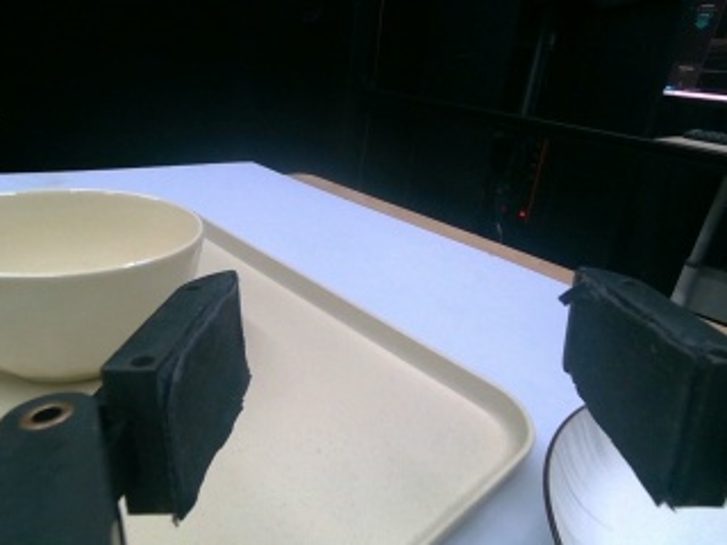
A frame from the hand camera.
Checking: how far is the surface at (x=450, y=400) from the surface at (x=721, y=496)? 17.7 cm
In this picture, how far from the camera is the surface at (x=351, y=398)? 23.7 cm
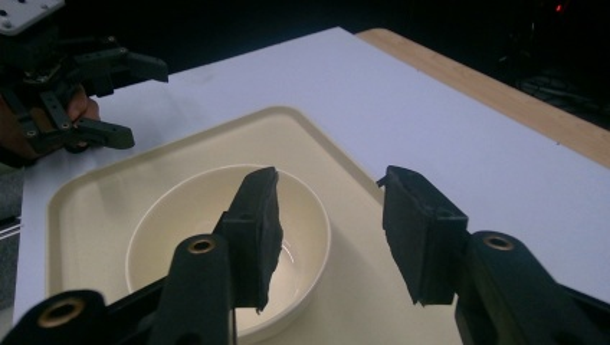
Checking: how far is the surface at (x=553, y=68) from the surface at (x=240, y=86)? 196.5 cm
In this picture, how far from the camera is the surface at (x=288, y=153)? 33.5 cm
